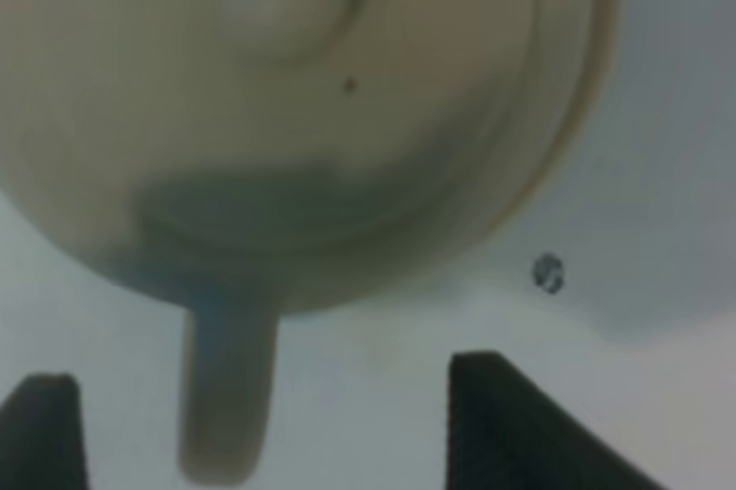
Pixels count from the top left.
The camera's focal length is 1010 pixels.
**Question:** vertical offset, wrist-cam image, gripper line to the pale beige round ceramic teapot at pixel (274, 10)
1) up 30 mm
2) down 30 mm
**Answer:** 1

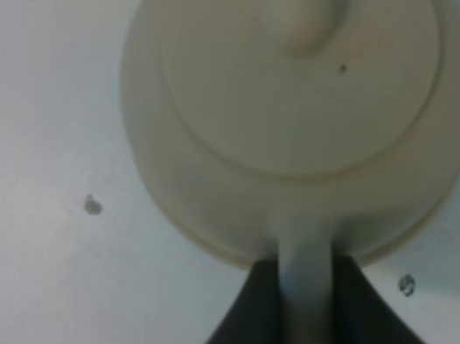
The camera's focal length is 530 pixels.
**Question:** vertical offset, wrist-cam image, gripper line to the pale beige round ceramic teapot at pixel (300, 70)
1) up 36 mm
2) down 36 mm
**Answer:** 1

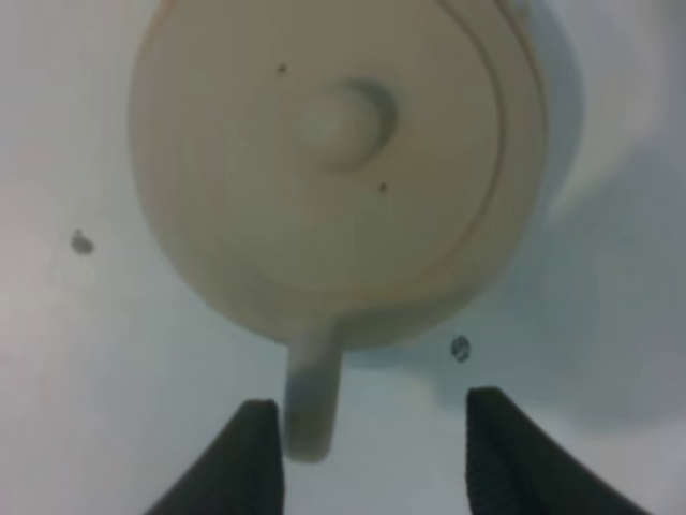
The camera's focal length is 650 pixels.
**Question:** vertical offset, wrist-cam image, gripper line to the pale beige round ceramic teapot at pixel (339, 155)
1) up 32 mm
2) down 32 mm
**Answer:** 1

